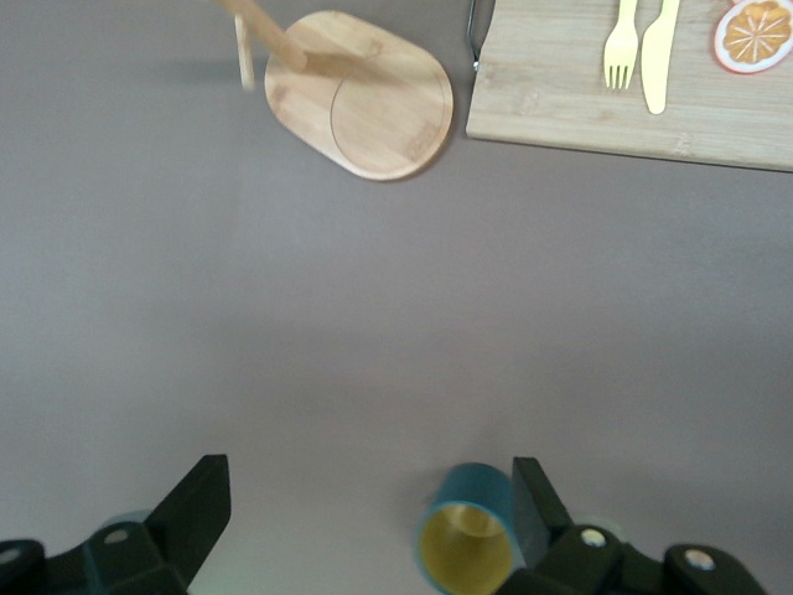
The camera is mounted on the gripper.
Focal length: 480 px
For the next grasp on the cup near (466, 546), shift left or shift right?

right

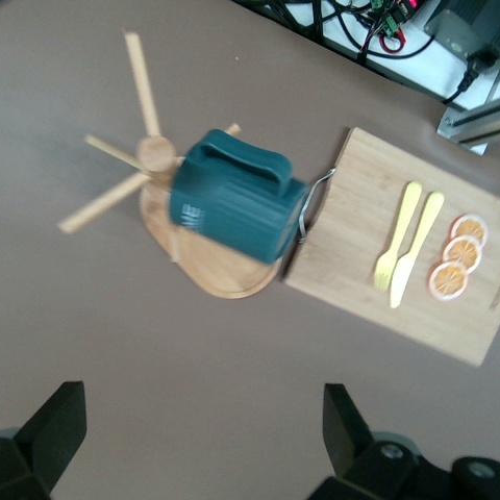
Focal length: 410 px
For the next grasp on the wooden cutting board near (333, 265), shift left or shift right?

right

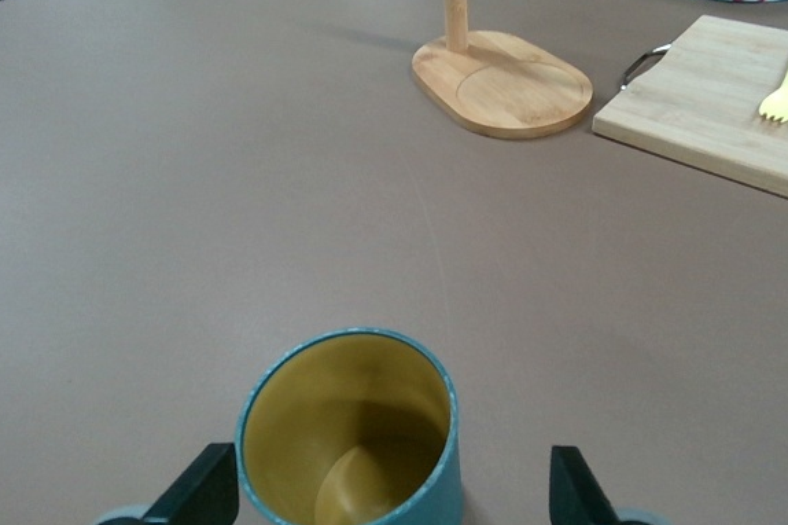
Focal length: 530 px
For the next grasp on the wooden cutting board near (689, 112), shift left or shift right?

right

